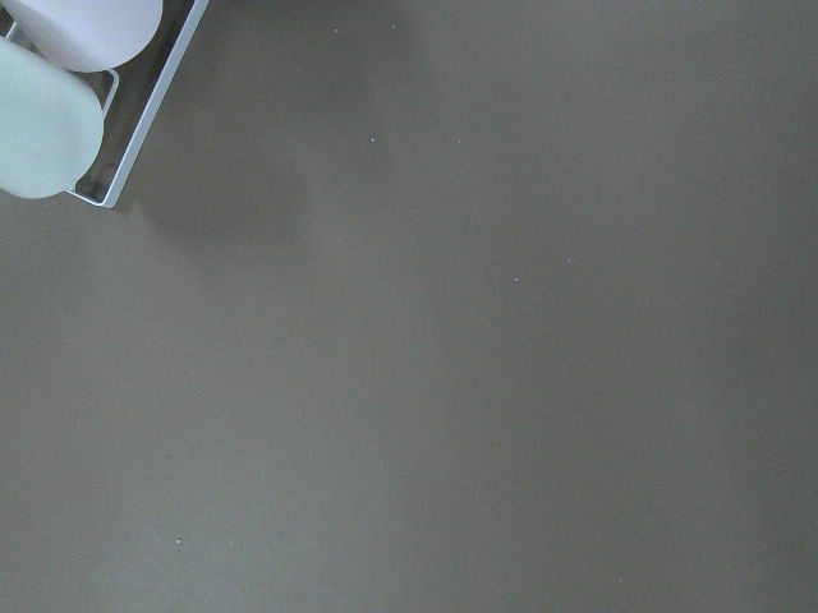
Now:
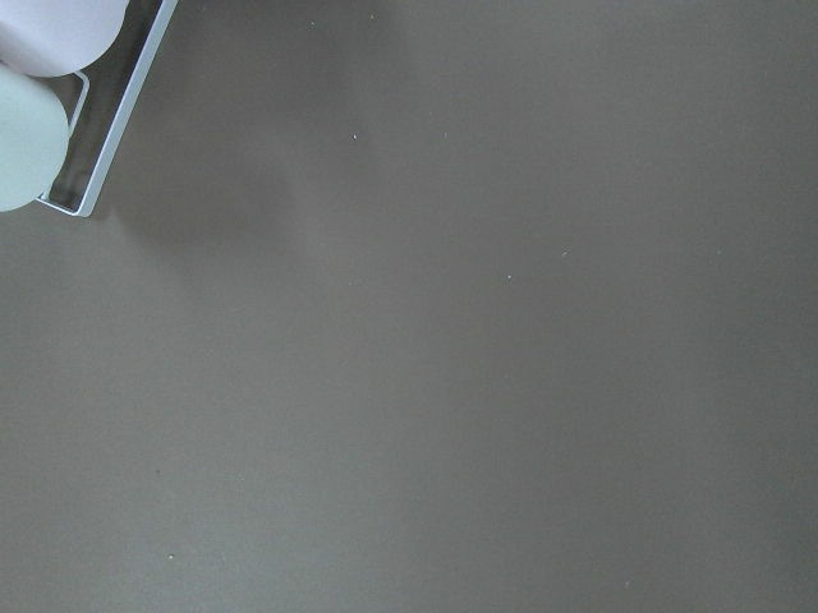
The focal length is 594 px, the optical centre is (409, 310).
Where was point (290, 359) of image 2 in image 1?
[302, 352]
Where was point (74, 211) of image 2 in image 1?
[99, 202]
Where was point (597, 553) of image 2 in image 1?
[593, 551]
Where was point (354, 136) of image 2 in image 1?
[371, 138]
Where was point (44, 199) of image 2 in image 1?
[71, 190]
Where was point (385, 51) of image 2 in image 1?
[404, 59]
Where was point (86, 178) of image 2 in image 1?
[112, 170]
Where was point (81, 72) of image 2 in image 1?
[114, 70]
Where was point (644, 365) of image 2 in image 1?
[644, 369]
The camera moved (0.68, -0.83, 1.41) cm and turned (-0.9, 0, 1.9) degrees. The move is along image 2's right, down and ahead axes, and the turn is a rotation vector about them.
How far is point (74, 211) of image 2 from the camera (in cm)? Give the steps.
Match in image 1: (99, 202)
Lens distortion: small
With the camera's turn undone = (99, 202) rotated by (0.9, 0, -1.9) degrees = (95, 203)
Disparity in x = 95 − 74 = 21 px
Pixels from centre = 95 − 409 = -314 px
Depth = (focal length × move right − pixels from centre × move ahead) ÷ disparity = (594 × 0.68 − (-314) × 1.41) ÷ 21 = (403.92 − (-442.74)) ÷ 21 = 846.66 ÷ 21 = 40.3 cm
